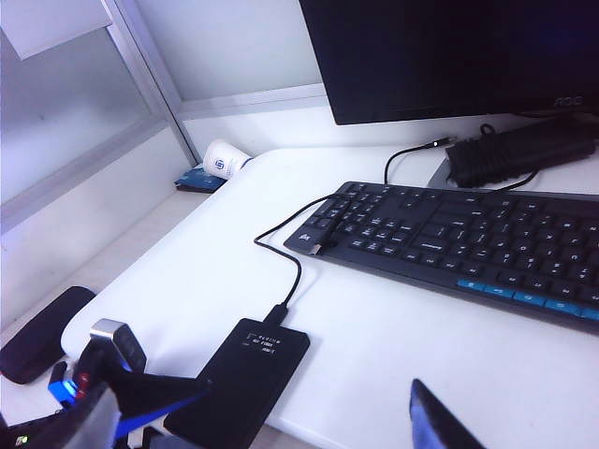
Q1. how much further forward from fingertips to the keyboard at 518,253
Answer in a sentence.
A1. It's 24.2 centimetres.

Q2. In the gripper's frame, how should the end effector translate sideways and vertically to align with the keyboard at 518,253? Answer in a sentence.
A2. Shift 18.8 centimetres right and 13.3 centimetres down.

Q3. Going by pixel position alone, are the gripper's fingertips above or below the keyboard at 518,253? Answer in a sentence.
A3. The gripper's fingertips appear below the keyboard at 518,253 in the camera image.

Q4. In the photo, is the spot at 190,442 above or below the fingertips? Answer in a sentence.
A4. In the photo, the spot at 190,442 is below the fingertips.

